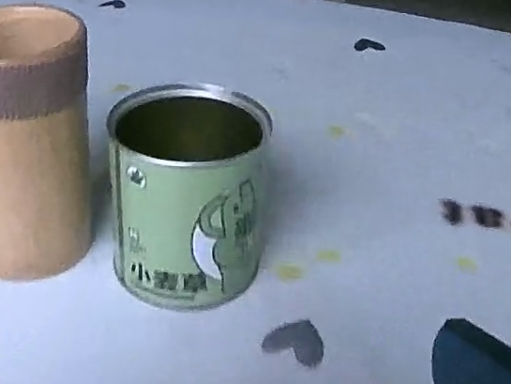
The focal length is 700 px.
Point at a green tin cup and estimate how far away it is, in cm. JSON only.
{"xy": [189, 195], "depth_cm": 28.5}
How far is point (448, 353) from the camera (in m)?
0.133
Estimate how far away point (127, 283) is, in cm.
32.4
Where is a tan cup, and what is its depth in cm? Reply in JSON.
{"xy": [14, 144], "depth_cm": 28.6}
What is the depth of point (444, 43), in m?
0.605
